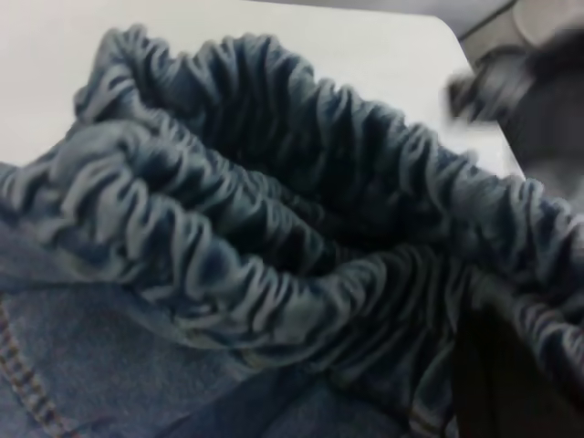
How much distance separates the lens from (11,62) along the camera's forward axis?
1.042ft

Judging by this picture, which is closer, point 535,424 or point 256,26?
point 535,424

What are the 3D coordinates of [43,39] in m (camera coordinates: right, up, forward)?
(-0.151, 0.110, 0.334)

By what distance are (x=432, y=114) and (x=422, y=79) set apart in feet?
0.12

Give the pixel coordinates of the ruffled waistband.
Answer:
(275, 210)

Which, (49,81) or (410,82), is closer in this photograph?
(49,81)

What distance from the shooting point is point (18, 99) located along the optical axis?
1.023ft

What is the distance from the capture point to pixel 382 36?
0.51 m

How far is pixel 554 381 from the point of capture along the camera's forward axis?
0.10 metres

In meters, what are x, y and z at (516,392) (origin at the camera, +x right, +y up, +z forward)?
(0.036, -0.028, 0.094)

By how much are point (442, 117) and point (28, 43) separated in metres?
0.34

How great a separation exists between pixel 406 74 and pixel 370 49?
4.2 centimetres

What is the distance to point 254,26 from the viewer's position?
43.3 cm

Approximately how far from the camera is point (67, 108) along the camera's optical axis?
32.5cm

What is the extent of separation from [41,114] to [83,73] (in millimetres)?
40

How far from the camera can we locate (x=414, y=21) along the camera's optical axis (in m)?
0.55

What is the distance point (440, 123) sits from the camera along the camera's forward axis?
1.677 ft
